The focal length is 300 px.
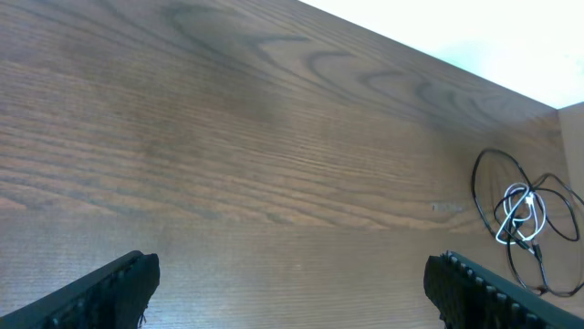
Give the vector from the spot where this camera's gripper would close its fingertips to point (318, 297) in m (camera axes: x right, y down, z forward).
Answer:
(0.032, 0.141, 0.296)

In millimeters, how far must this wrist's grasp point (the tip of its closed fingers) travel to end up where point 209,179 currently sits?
280

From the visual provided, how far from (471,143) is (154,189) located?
596 millimetres

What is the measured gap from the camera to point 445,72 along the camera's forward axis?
24.23 inches

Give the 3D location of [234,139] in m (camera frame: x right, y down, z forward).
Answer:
(-0.076, -0.033, 0.381)

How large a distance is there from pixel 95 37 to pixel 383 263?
47.8 centimetres

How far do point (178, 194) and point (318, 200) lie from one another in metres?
0.187

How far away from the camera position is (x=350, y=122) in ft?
1.551

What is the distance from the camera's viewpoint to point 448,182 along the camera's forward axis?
55.3cm

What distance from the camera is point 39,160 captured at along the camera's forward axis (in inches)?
11.27

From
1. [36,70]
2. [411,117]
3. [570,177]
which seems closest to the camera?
[36,70]

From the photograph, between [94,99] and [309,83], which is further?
[309,83]

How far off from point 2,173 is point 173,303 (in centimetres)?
20.4

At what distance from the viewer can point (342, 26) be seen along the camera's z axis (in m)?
0.504

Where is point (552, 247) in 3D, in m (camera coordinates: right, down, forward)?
(0.592, 0.188, 0.673)

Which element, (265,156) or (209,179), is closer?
(209,179)

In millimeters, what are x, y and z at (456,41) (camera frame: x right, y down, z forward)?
(310, -236, 562)

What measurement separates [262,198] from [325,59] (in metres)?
0.248

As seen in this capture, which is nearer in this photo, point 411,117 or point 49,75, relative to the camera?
point 49,75

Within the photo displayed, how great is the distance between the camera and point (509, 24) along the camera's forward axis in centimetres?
51.2

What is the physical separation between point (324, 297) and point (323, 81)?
1.030 feet

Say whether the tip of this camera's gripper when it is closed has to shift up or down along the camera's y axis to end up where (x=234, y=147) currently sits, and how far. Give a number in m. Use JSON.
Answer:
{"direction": "up", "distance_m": 0.056}

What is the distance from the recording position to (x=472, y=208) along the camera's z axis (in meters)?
0.570

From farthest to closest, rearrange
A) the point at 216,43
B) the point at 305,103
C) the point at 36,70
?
the point at 305,103, the point at 216,43, the point at 36,70

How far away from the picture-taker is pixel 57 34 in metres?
0.313

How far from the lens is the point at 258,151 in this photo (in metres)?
0.392

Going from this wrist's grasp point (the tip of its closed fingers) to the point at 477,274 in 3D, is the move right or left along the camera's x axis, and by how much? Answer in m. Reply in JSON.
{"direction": "right", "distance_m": 0.049}
